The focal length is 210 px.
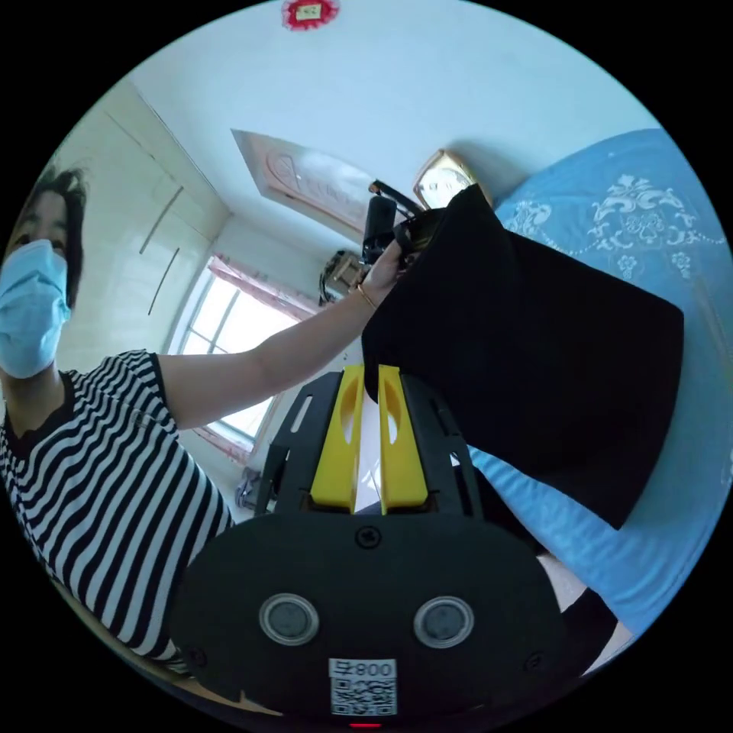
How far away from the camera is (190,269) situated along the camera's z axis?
244.7 cm

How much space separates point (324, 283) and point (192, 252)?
2315mm

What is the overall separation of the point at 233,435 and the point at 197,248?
322.7 cm

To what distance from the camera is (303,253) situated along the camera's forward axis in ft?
9.515

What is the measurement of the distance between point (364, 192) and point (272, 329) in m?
2.511

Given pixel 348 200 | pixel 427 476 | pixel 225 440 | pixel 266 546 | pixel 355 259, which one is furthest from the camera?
pixel 225 440

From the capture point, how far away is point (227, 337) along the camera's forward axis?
3.116 metres

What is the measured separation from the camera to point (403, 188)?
0.989 meters

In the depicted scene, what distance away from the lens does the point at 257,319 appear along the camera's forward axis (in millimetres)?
3148

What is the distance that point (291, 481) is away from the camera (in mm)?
62

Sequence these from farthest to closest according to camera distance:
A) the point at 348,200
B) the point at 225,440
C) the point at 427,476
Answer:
the point at 225,440
the point at 348,200
the point at 427,476

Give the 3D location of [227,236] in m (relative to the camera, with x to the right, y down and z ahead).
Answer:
(-2.330, -2.221, 2.634)

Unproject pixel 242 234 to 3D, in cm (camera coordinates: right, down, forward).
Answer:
(-206.4, -221.5, 268.1)

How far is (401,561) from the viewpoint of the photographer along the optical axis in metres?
0.039

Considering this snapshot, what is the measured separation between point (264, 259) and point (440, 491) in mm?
3675

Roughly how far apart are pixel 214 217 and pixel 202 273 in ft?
3.028

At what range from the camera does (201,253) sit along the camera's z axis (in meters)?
2.487

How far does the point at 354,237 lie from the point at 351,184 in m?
0.770

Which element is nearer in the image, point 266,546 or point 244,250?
point 266,546

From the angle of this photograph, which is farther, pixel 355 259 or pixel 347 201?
pixel 355 259

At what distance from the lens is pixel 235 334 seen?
10.280 feet

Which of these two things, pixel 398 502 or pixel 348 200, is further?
pixel 348 200

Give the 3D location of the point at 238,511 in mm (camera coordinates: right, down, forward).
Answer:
(-2233, 2352, 2780)
